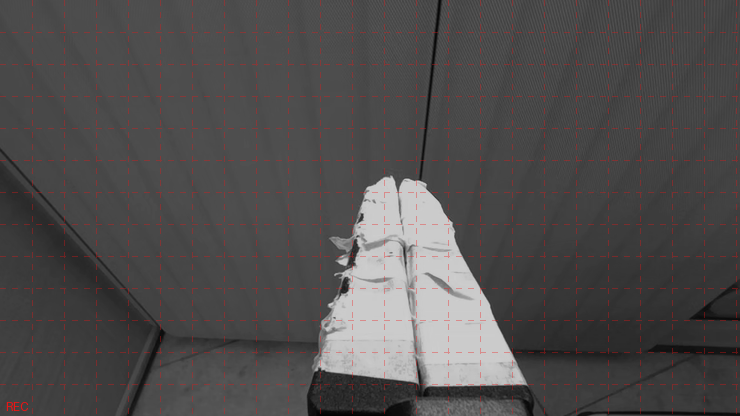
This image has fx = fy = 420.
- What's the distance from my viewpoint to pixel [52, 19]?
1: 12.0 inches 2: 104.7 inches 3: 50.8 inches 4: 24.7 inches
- 1
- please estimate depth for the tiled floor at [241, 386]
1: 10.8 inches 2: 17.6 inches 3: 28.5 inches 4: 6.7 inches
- 3
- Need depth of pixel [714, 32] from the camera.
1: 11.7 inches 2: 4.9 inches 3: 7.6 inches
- 1
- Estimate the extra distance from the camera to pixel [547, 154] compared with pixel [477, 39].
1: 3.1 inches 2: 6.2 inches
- 1
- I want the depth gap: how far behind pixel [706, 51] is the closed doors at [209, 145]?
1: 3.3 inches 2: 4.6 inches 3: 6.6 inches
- 1
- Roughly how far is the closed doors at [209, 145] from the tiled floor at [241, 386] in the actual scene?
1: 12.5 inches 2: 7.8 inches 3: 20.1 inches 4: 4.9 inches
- 3
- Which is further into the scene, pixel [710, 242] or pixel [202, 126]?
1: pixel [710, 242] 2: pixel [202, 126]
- 1
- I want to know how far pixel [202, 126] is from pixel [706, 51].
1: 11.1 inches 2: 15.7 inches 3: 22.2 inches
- 2
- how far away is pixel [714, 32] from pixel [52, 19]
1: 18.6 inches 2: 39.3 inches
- 1
